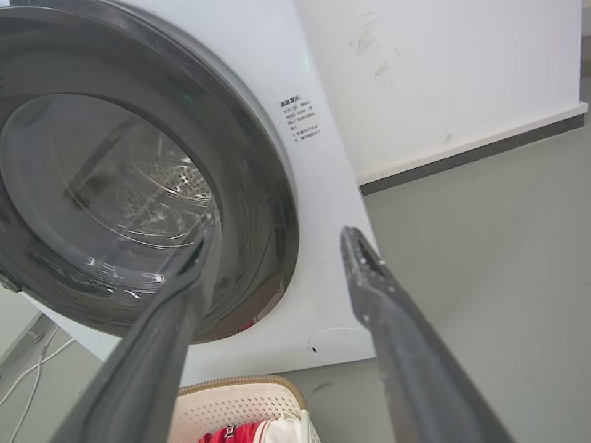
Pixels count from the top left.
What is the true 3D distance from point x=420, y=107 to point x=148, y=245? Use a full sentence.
Going straight from point x=420, y=107 to point x=148, y=245 covers 0.812 m.
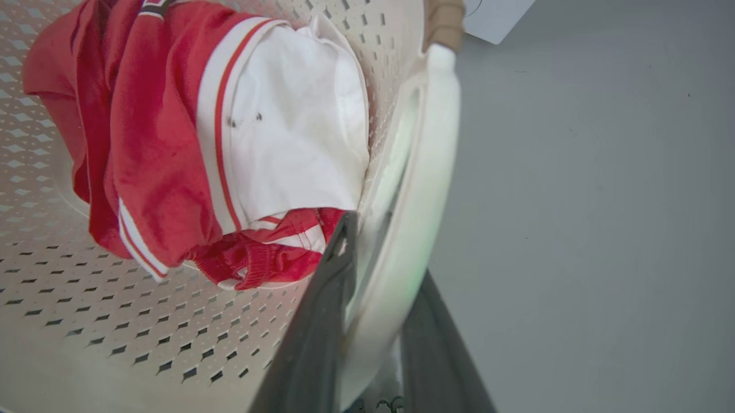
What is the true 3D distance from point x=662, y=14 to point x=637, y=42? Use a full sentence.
Going straight from point x=662, y=14 to point x=637, y=42 covers 0.084 m.
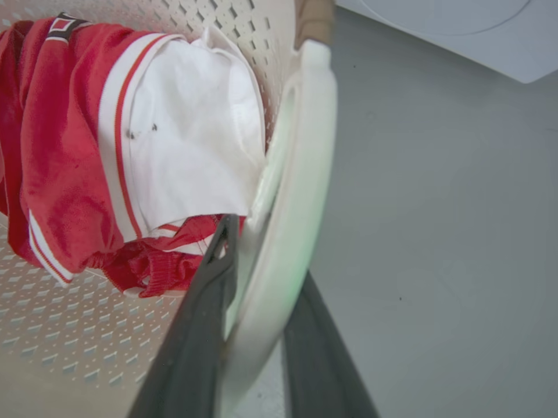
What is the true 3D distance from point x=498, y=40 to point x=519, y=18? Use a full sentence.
Going straight from point x=498, y=40 to point x=519, y=18 covers 0.026 m.
